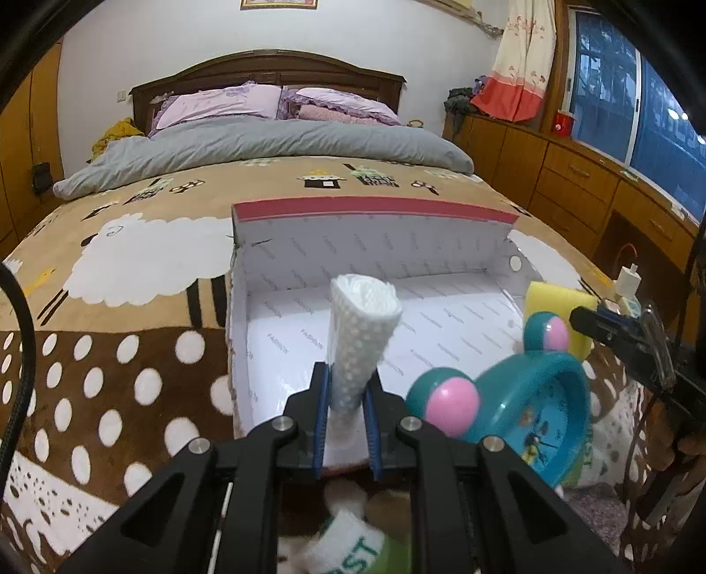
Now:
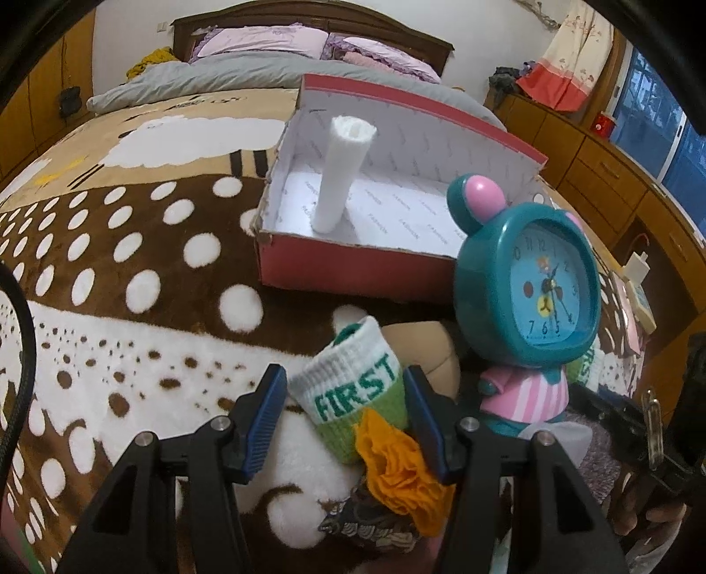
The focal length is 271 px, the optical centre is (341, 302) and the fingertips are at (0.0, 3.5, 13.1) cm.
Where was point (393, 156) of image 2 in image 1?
[354, 266]
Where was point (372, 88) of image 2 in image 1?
[318, 202]
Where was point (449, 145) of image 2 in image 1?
[414, 238]
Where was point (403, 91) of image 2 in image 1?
[354, 192]
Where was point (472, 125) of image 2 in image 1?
[436, 211]
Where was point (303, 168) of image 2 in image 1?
[260, 312]
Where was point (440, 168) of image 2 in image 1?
[407, 264]
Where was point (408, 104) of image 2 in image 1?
[362, 210]
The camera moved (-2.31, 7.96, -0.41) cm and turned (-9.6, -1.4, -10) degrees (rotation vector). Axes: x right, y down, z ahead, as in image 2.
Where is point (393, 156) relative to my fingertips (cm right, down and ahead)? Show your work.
In image 1: (354, 266)
Lens distortion: too large to triangulate
Depth by eye ≈ 24.4 cm
Right of the camera ≈ 5.3 cm
Down from the camera ≈ -14.9 cm
Offset = (right, down, depth) - fingertips = (5.3, -14.9, 24.4) - (0.0, 3.5, 13.1) = (5.3, -18.4, 11.3) cm
Between the fingers? no
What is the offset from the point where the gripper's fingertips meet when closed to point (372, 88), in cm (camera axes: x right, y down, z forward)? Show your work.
In image 1: (318, 202)
Lens distortion: too large to triangulate
Depth by eye ≈ 17.9 cm
Right of the camera ≈ 2.6 cm
Down from the camera ≈ -18.5 cm
Offset = (right, down, depth) - fingertips = (2.6, -18.5, 17.9) - (0.0, 3.5, 13.1) = (2.6, -22.0, 4.8) cm
Between the fingers? no
